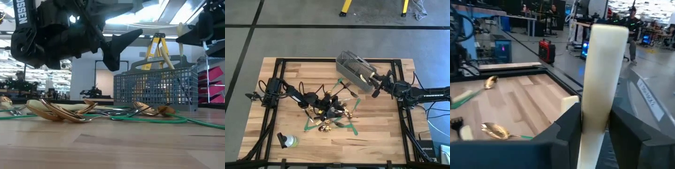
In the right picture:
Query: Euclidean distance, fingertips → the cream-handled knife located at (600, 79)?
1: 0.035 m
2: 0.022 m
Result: 1
